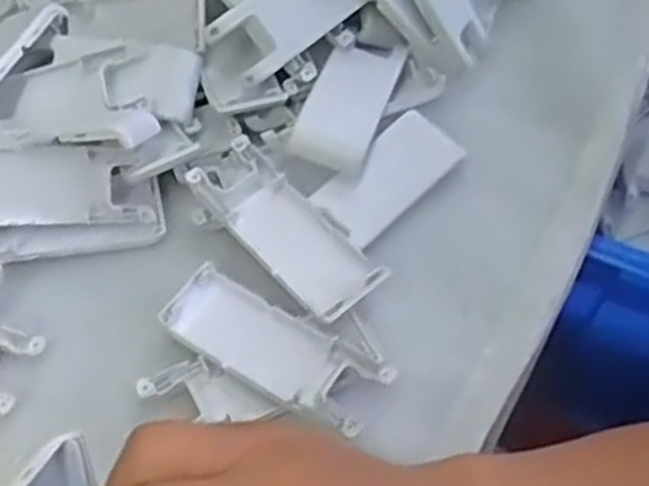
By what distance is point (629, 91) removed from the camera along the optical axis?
1.731ft

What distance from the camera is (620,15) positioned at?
552 millimetres

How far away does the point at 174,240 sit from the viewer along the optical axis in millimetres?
440

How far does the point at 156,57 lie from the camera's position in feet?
1.53

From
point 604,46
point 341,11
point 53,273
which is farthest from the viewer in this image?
point 604,46

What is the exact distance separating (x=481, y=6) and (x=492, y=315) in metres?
0.20

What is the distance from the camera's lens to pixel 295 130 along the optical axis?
452 mm

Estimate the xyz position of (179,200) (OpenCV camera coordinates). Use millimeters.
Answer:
(-75, -22, 456)

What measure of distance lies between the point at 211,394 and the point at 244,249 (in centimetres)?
7.4

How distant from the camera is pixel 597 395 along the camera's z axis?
67.1cm

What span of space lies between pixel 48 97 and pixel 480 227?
23.4 cm

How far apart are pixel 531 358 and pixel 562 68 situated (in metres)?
0.19

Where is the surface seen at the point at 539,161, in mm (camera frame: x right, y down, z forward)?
(115, -44, 487)

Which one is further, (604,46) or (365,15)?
(604,46)

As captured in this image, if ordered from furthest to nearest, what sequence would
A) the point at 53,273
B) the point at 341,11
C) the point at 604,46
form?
the point at 604,46, the point at 341,11, the point at 53,273

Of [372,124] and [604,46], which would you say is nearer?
[372,124]

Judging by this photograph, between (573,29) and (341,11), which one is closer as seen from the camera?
(341,11)

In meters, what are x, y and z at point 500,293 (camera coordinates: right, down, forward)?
(0.086, 0.025, 0.441)

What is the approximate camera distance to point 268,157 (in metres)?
0.45

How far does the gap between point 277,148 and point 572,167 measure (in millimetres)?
162

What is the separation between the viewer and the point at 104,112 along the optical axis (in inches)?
17.67

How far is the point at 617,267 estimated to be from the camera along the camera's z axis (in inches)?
20.75

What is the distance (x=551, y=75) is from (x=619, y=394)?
0.844 feet
